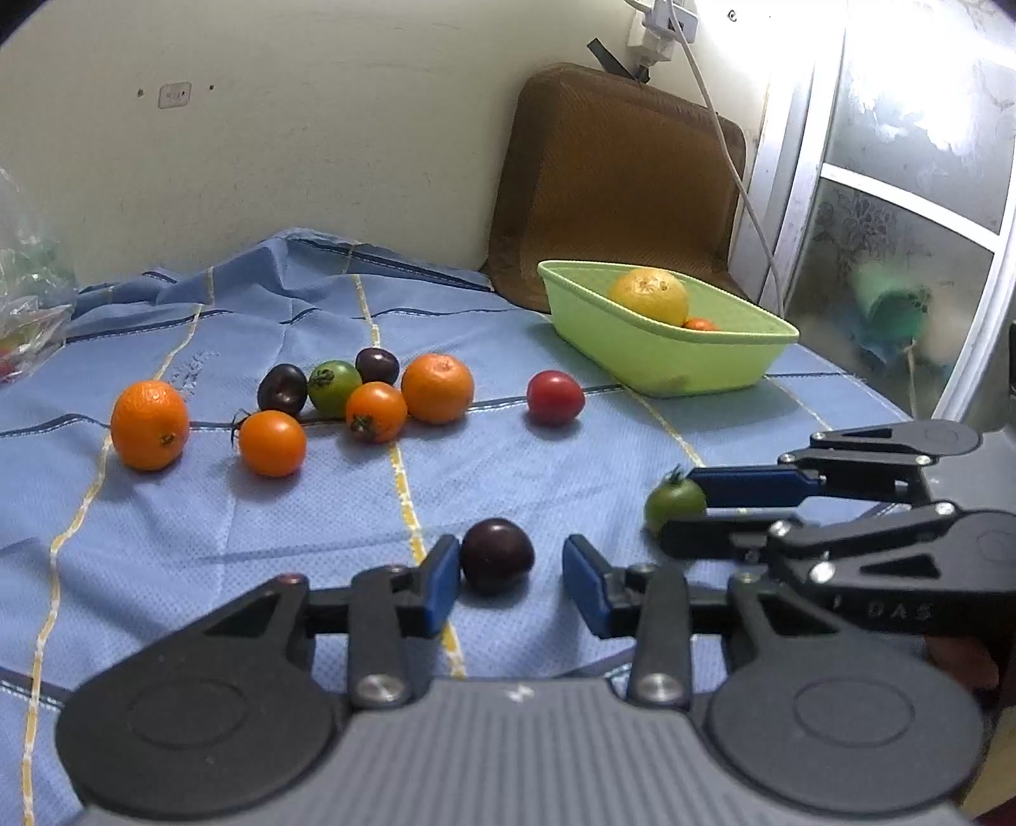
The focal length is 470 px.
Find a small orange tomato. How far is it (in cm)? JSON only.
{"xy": [375, 408], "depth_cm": 21.1}
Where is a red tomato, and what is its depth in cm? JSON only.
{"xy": [555, 397], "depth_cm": 24.7}
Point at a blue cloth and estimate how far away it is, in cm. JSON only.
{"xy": [164, 546], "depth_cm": 14.3}
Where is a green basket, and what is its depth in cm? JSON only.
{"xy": [661, 359], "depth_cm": 28.1}
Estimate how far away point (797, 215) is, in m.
0.578
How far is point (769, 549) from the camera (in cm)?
14.0
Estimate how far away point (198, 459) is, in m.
0.189
